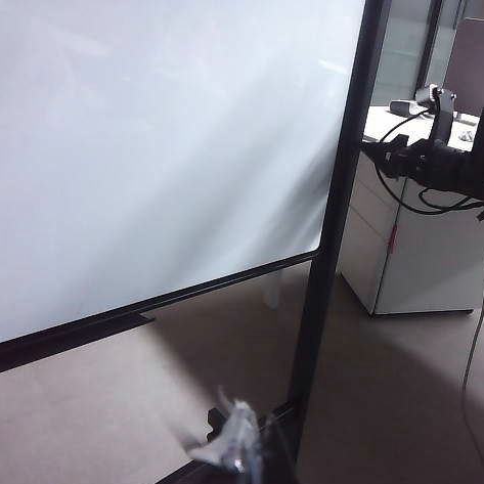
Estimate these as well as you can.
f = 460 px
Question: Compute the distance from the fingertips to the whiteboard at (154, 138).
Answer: 429 millimeters.

